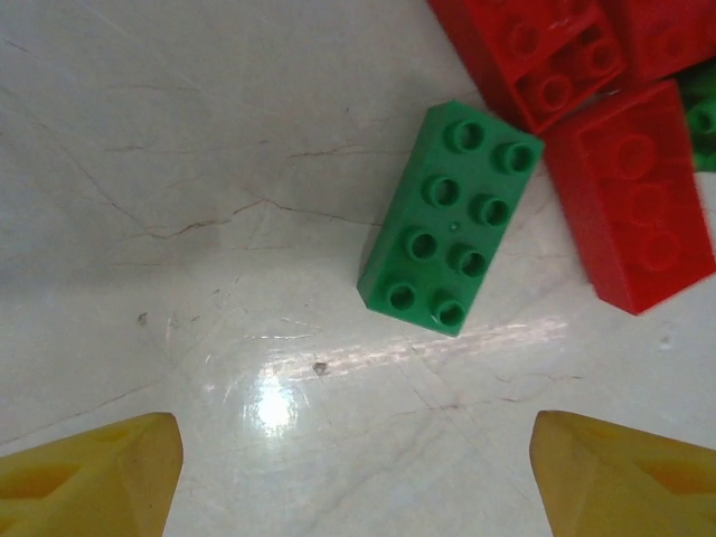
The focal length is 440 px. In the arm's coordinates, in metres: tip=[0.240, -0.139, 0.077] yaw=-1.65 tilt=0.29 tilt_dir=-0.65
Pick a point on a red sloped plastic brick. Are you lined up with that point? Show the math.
Red sloped plastic brick: pixel (632, 196)
Where the gripper would land: (325, 336)
Offset right in the picture ≈ 0.089 m
Offset up in the picture ≈ 0.048 m
Picture right, in the arm's axes = (cos(yaw), sin(yaw)) = (cos(-1.65), sin(-1.65)) = (-0.079, -0.997)
Picture up, in the arm's axes = (-sin(yaw), cos(yaw)) = (0.997, -0.079)
Move = offset right × picture right + offset up × picture up = 0.089 × (-0.079, -0.997) + 0.048 × (0.997, -0.079) = (0.041, -0.093) m
Goal = tip + move = (0.240, -0.139) + (0.041, -0.093) = (0.281, -0.232) m
Distance to move = √(0.041² + (-0.093)²) = 0.102 m
Lined up (within 0.02 m)? 0.102 ≥ 0.02, so no
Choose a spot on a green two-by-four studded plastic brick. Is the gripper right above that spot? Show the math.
Green two-by-four studded plastic brick: pixel (451, 218)
Where the gripper would land: (325, 336)
Offset right in the picture ≈ 0.035 m
Offset up in the picture ≈ 0.042 m
Picture right, in the arm's axes = (cos(yaw), sin(yaw)) = (cos(-1.65), sin(-1.65)) = (-0.079, -0.997)
Picture up, in the arm's axes = (-sin(yaw), cos(yaw)) = (0.997, -0.079)
Move = offset right × picture right + offset up × picture up = 0.035 × (-0.079, -0.997) + 0.042 × (0.997, -0.079) = (0.039, -0.038) m
Goal = tip + move = (0.240, -0.139) + (0.039, -0.038) = (0.279, -0.177) m
Distance to move = √(0.039² + (-0.038)²) = 0.054 m
Lined up (within 0.02 m)? 0.054 ≥ 0.02, so no
